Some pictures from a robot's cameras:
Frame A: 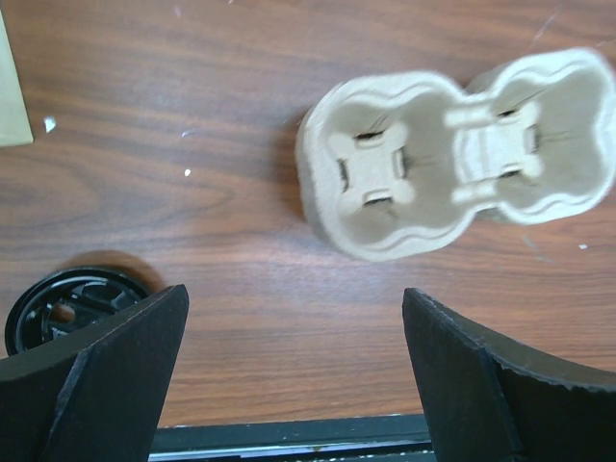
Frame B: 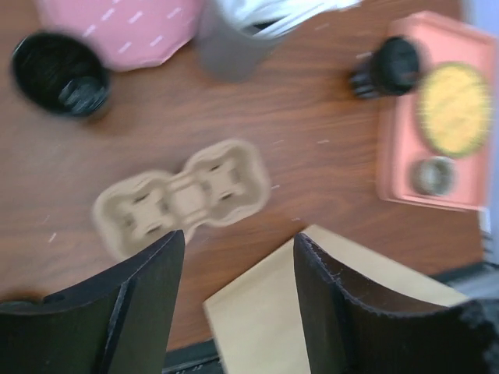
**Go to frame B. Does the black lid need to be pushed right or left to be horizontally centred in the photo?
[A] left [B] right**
A

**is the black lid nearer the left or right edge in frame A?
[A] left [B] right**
A

